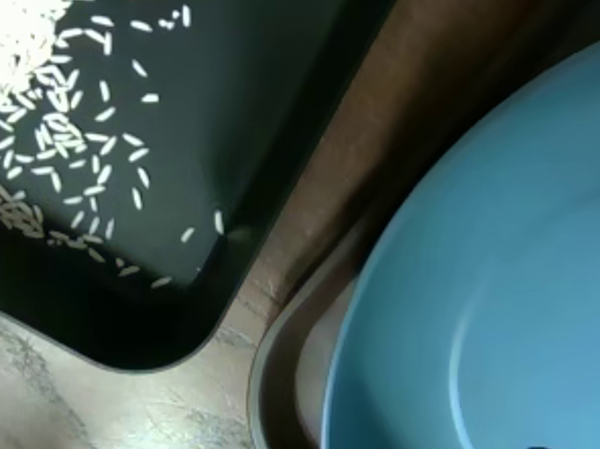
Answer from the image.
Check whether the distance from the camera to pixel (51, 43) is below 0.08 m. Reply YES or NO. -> NO
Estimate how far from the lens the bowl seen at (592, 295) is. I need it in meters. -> The depth is 0.205 m.
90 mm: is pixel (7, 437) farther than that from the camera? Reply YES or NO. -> YES
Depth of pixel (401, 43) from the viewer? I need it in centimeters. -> Looks like 19.5 cm.
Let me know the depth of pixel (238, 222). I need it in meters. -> I'd say 0.198 m.
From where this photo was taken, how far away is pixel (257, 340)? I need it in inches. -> I'd say 8.2 in.
